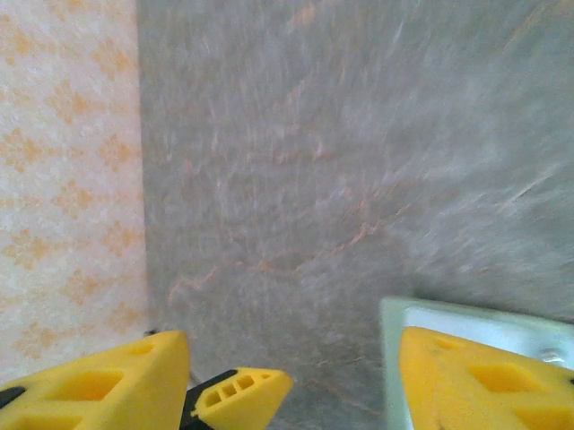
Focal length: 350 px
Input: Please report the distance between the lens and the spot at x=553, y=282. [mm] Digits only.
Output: 153
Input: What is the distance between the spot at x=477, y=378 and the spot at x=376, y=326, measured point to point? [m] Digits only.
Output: 0.166
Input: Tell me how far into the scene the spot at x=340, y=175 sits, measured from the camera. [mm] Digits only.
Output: 243
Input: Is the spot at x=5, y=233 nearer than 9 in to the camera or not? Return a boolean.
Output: false
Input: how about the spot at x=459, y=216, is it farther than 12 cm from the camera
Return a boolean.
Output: true
